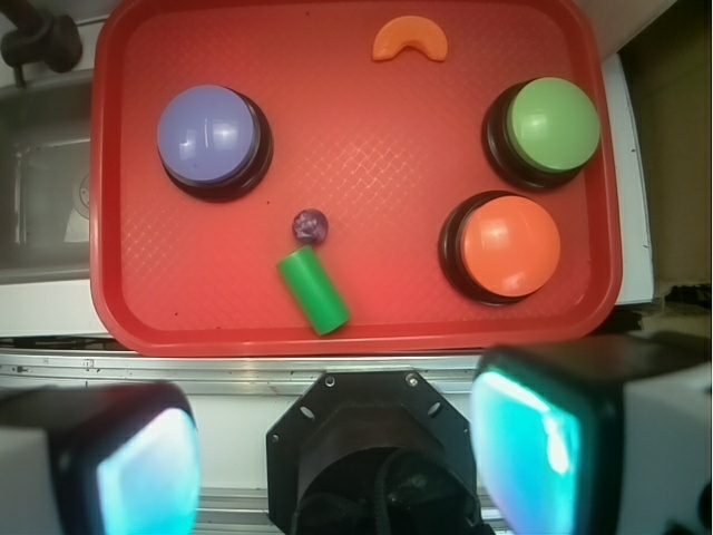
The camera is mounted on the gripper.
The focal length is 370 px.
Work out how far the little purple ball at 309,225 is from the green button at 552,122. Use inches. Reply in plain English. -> The distance of the little purple ball at 309,225 from the green button at 552,122 is about 7.6 in.
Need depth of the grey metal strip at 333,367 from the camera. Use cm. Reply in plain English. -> The camera sees the grey metal strip at 333,367 at a depth of 28.1 cm.
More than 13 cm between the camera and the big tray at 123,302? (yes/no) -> yes
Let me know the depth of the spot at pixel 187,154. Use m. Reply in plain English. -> Looking through the camera, the spot at pixel 187,154 is about 0.252 m away.
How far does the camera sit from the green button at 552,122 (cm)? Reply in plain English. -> Seen from the camera, the green button at 552,122 lies at a depth of 25.9 cm.
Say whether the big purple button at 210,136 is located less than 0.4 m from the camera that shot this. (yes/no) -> yes
